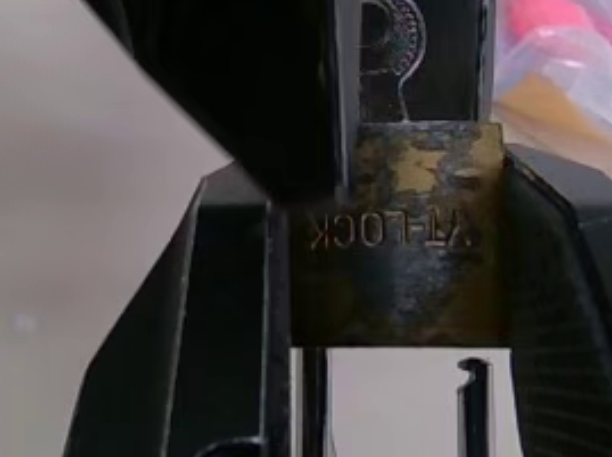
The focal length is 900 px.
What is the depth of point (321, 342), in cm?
9.4
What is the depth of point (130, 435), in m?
0.06
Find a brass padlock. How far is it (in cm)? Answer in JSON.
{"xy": [401, 248], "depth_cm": 9.3}
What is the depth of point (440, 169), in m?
0.10
